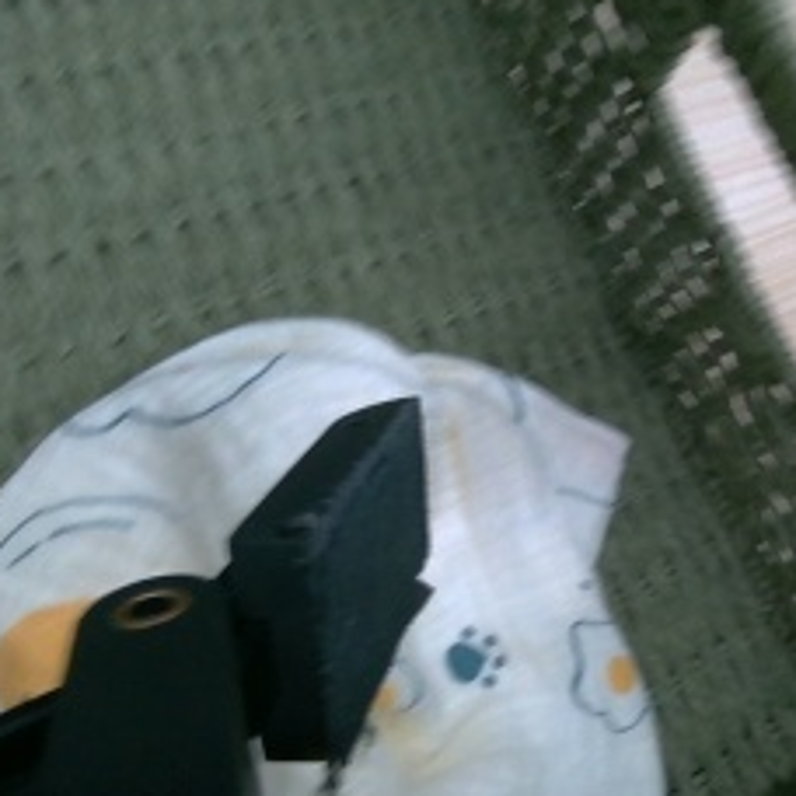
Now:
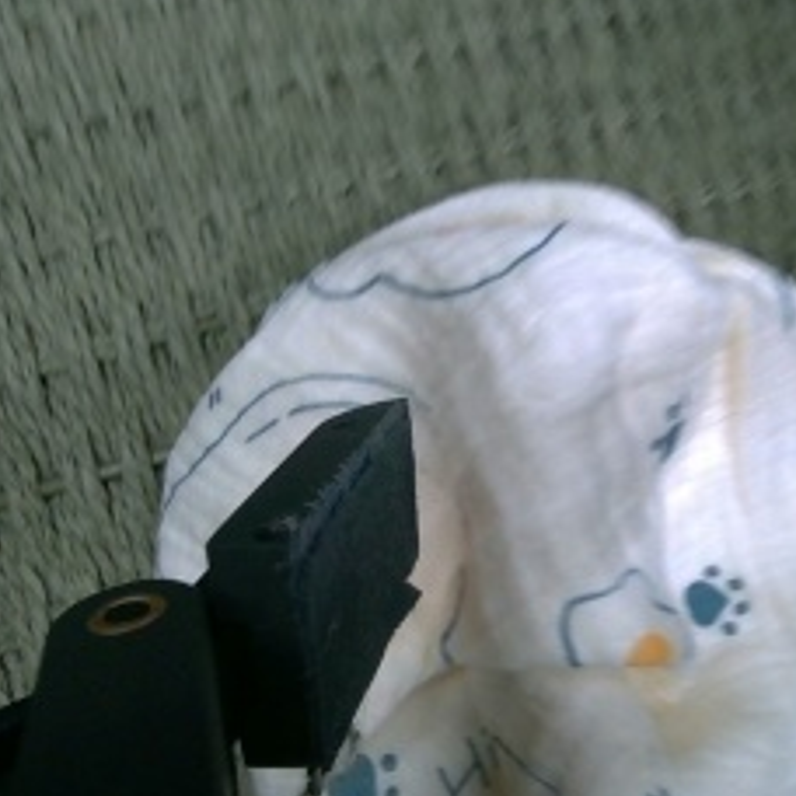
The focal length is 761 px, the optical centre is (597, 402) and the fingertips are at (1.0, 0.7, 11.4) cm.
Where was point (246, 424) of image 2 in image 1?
[7, 551]
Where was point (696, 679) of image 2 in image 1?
[455, 728]
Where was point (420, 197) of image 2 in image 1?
[187, 339]
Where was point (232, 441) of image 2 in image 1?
out of view
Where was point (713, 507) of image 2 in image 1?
[461, 577]
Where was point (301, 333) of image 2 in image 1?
[59, 467]
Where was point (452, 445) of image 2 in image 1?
[198, 544]
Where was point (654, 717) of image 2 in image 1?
[408, 765]
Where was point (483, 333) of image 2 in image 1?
[213, 449]
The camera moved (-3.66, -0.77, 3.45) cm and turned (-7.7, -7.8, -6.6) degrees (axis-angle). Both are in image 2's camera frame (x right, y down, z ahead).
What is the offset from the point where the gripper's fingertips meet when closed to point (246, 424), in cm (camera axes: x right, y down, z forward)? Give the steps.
Same point in image 1: (7, 551)
Lens distortion: small
Without the rotation = (7, 551) rotated by (7.7, 7.8, 6.6) degrees = (157, 383)
Shift in x = 157 - 246 = -89 px
Pixels from centre = 157 - 597 = -440 px
Depth = (focal length · move right - pixels from centre · move ahead) / shift = (761 · (-3.66) - (-440) · 3.45) / (-89) = (-2785.26 - (-1518)) / (-89) = -1267.26 / (-89) = 14.2 cm
Right of the camera = (x - centre x) · depth / focal length = (246 - 597) · 14.2 / 761 = -6.5 cm
Down from the camera = (y - centre y) · depth / focal length = (424 - 402) · 14.2 / 761 = 0.4 cm
Offset = (right, down, depth) - fingertips = (-6.5, 0.4, 14.2) - (1.0, 0.7, 11.4) = (-7.5, -0.3, 2.8) cm
Would closing now pinch that exact spot? no
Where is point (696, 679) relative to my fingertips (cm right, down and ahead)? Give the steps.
Same point in image 1: (455, 728)
Lens distortion: small
Without the rotation = (455, 728) rotated by (7.7, 7.8, 6.6) degrees = (536, 597)
Shift in x = 536 - 696 = -160 px
Pixels from centre = 536 - 597 = -61 px
Depth = (focal length · move right - pixels from centre · move ahead) / shift = (761 · (-3.66) - (-61) · 3.45) / (-160) = (-2785.26 - (-210.45)) / (-160) = -2574.81 / (-160) = 16.1 cm
Right of the camera = (x - centre x) · depth / focal length = (696 - 597) · 16.1 / 761 = 2.1 cm
Down from the camera = (y - centre y) · depth / focal length = (679 - 402) · 16.1 / 761 = 5.9 cm
Offset = (right, down, depth) - fingertips = (2.1, 5.9, 16.1) - (1.0, 0.7, 11.4) = (1.1, 5.2, 4.7) cm
Would closing now pinch that exact spot? no
